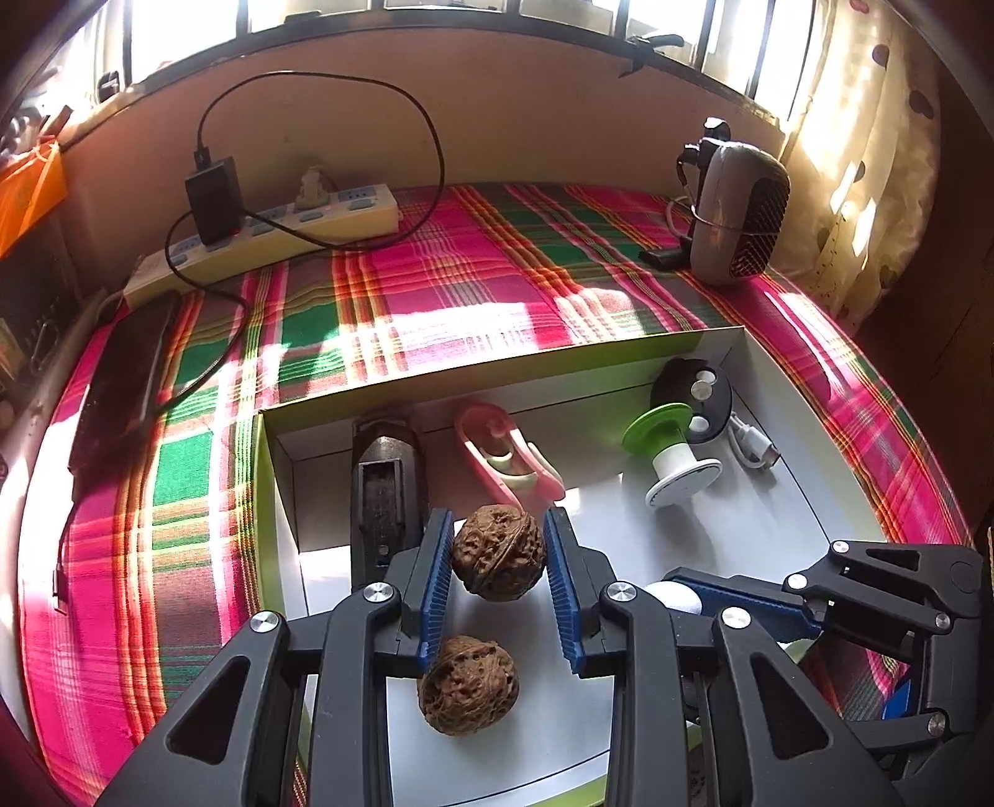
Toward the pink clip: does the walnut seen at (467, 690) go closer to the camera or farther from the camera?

farther

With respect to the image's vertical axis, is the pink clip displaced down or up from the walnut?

up

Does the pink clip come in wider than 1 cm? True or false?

True.

